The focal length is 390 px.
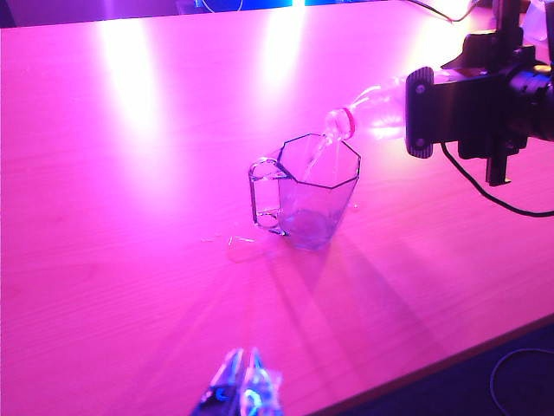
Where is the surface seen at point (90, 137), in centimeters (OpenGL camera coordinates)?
(-26.3, 9.7, -53.7)

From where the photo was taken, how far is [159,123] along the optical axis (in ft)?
1.869

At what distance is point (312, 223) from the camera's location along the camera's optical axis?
0.394 meters

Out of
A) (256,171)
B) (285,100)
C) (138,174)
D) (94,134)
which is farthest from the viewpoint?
(285,100)

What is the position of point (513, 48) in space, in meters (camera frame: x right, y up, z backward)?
(0.192, 0.134, -0.330)

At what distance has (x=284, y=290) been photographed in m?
0.394

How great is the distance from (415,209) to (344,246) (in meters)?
0.115

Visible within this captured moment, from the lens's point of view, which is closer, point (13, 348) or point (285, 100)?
point (13, 348)

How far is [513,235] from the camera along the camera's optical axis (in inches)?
18.44

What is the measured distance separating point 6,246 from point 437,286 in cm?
44.7

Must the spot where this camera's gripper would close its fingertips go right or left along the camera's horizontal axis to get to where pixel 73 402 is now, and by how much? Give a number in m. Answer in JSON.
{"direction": "left", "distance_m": 0.157}

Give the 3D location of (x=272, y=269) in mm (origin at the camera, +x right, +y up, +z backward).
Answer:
(-13, -63, -410)

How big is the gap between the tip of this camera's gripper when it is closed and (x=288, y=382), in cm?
26.2

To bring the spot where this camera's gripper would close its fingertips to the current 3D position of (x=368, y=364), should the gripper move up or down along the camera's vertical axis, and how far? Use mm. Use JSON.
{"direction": "down", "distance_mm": 99}

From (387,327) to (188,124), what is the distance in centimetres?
38.9

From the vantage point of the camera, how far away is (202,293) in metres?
0.385

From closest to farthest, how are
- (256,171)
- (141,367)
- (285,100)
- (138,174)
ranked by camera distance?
(141,367), (256,171), (138,174), (285,100)

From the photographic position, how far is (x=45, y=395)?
1.024 ft

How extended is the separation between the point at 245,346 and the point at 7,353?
201mm

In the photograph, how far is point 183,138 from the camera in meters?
0.550

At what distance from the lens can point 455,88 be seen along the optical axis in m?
0.327

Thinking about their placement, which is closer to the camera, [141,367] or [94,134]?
[141,367]

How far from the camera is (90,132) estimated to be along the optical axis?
0.544 metres

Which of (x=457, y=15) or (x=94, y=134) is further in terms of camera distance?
(x=457, y=15)

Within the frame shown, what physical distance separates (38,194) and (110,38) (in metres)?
0.413

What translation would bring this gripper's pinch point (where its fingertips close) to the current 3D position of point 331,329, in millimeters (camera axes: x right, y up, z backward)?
(53, -75, -273)

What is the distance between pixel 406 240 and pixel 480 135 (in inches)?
5.77
